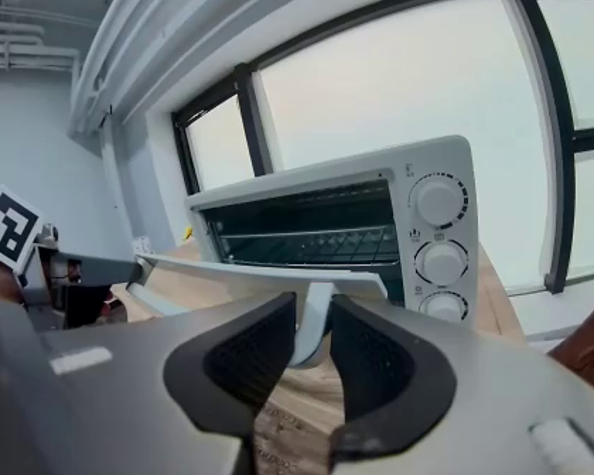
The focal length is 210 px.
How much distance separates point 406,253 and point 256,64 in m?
1.454

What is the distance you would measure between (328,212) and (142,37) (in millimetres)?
1495

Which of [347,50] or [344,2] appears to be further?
[347,50]

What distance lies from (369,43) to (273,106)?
69.4 cm

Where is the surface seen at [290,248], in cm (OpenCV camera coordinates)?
(-1.0, 1.7, 33.4)

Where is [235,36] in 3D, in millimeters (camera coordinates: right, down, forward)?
(-350, -1007, 776)

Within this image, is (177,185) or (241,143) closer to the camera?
(241,143)

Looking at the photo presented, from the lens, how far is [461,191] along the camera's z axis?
5.94 inches

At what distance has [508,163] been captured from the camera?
688mm

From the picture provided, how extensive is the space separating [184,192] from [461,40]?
2238 millimetres

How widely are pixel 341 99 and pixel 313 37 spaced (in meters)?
0.403

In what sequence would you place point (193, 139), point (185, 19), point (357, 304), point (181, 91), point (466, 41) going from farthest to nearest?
1. point (193, 139)
2. point (181, 91)
3. point (185, 19)
4. point (466, 41)
5. point (357, 304)

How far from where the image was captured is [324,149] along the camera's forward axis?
1.138 metres

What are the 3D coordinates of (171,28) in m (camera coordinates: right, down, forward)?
(-0.766, -1.128, 0.765)

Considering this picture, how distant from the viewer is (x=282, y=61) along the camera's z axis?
1020 millimetres

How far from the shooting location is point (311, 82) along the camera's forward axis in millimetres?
1000

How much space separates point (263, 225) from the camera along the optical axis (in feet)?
1.090

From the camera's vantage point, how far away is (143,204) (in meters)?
1.843

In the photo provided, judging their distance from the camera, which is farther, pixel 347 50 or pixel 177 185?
pixel 177 185

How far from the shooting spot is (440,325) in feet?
0.238

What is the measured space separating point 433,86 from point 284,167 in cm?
97.8

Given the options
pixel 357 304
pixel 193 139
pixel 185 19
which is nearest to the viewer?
pixel 357 304

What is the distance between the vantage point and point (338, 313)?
4.15 inches
